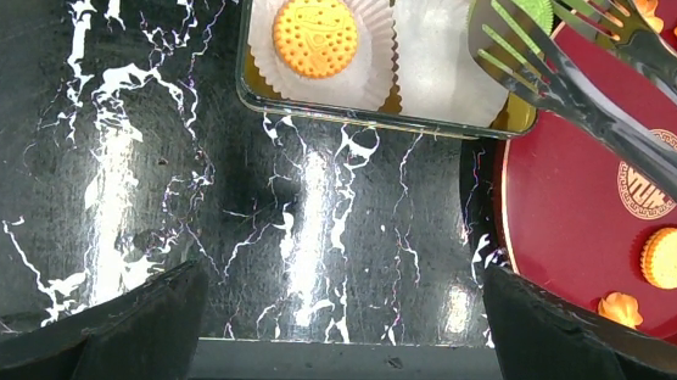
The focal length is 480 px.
Input: How much lateral travel brings the tool tip in line with the red plate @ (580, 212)?
(A) right 0.171 metres
(B) left 0.171 metres
Output: (A)
Input: how far forward along the approach axis is the gold emblem relative to the finger tips
(A) 0.168 metres
(B) 0.099 metres
Output: (A)
Input: What is the lateral distance, with direction, from the gripper tips to the gold emblem?
(A) left 0.227 metres
(B) right 0.227 metres
Output: (B)
